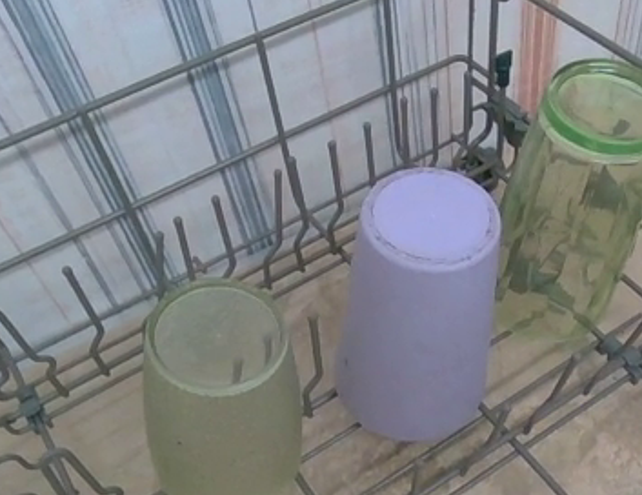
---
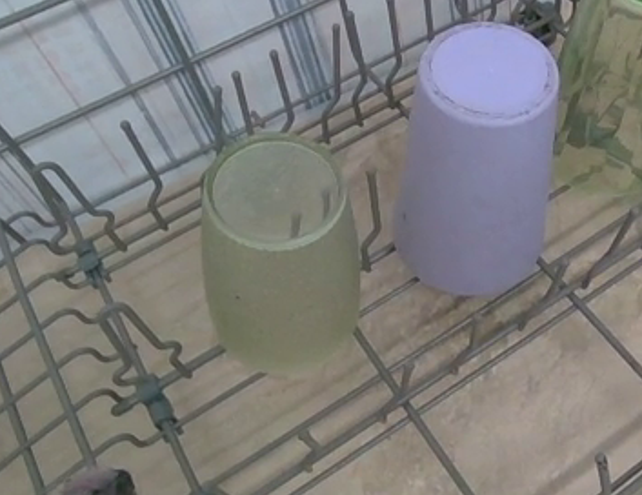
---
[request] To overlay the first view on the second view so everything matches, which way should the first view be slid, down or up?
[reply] up
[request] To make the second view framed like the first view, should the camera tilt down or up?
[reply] up
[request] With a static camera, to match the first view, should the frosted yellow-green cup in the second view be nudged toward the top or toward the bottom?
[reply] toward the bottom
